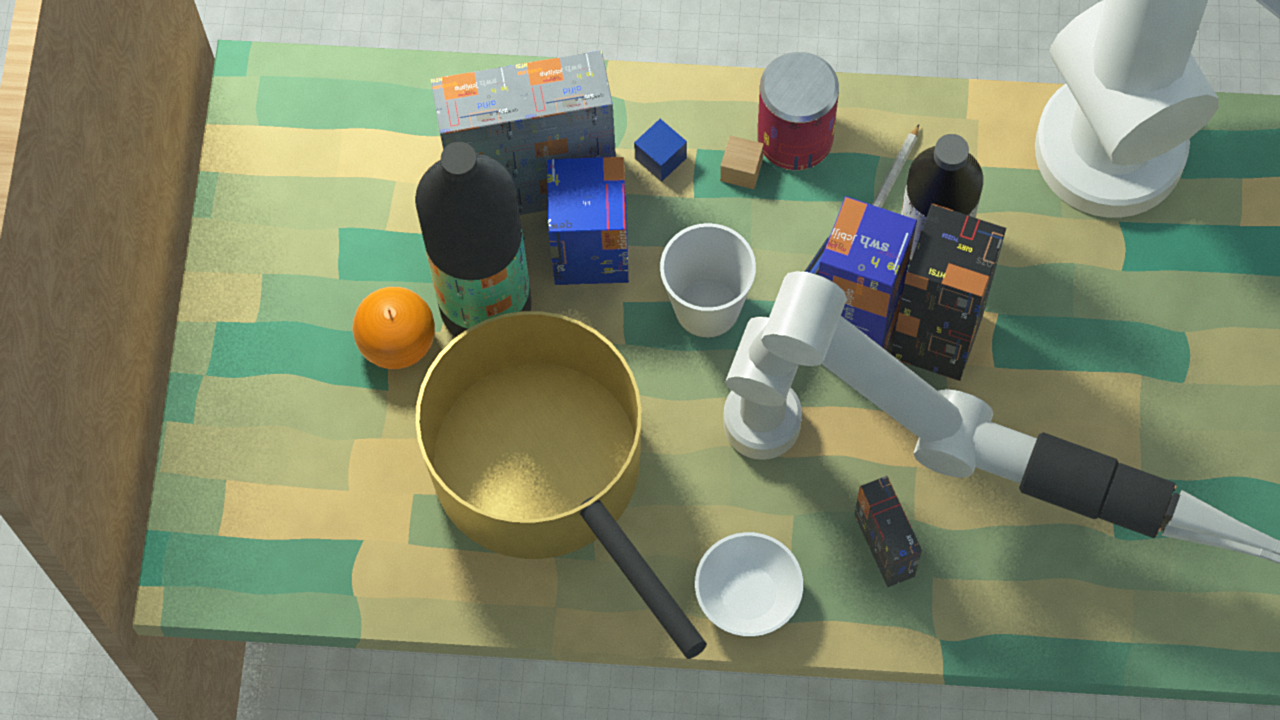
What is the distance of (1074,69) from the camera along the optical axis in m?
2.38

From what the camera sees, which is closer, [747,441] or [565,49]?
[747,441]

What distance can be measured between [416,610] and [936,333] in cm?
53.3

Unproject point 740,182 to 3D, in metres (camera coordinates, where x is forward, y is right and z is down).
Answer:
(2.517, 0.097, -0.171)

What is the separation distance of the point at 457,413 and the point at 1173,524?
66.3 cm

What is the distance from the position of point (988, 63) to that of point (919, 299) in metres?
1.03

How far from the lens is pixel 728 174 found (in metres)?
2.51

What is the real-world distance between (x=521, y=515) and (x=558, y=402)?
11.5cm

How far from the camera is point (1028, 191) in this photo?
8.257ft

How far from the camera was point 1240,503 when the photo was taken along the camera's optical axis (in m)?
2.40

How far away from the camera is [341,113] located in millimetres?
2561

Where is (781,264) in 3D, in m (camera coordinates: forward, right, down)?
(2.493, 0.135, -0.091)

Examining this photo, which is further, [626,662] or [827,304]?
[626,662]

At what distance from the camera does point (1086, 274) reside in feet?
8.15

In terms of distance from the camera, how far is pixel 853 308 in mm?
2323

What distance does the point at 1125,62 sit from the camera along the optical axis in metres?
2.29

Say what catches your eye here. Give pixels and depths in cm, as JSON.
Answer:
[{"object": "can", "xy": [797, 110], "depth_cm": 243.0}, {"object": "box", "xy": [588, 220], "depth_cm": 237.9}]

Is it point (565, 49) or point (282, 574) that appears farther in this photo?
point (565, 49)
